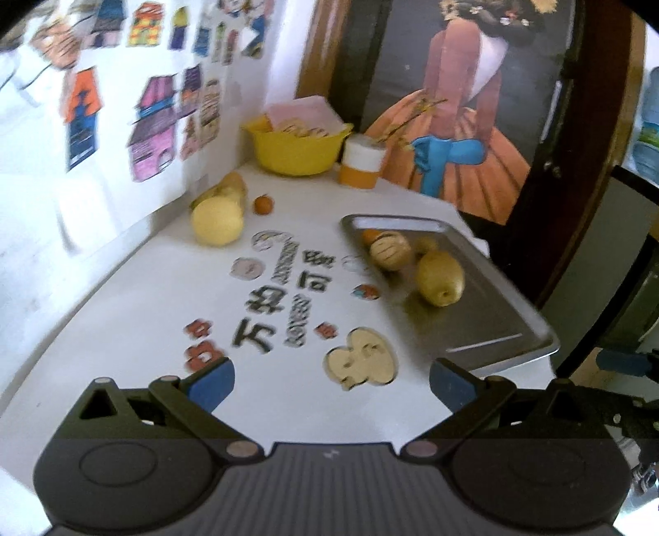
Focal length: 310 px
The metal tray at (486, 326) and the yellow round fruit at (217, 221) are 0.316 meters apart.
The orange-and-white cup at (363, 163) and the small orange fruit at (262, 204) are 0.244 meters apart.
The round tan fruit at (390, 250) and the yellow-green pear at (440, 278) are 0.069 meters apart.
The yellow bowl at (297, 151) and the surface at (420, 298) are 0.349 meters apart.
